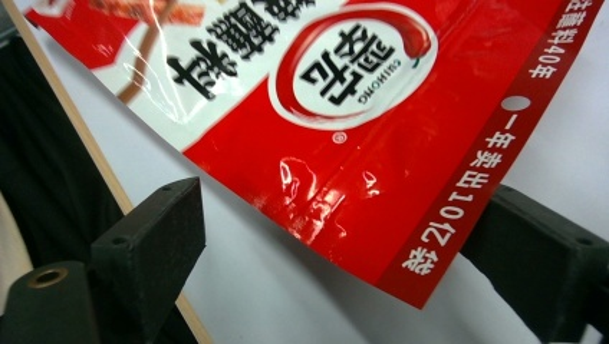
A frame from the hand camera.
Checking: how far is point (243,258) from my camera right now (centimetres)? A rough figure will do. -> 12 cm.
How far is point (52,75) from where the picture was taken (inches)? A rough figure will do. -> It's 6 in away.
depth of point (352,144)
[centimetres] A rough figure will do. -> Somewhere near 12 cm.
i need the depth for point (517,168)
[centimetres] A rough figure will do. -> 12 cm or so.
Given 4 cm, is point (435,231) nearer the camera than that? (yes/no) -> No.
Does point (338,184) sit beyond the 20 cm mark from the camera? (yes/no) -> No.
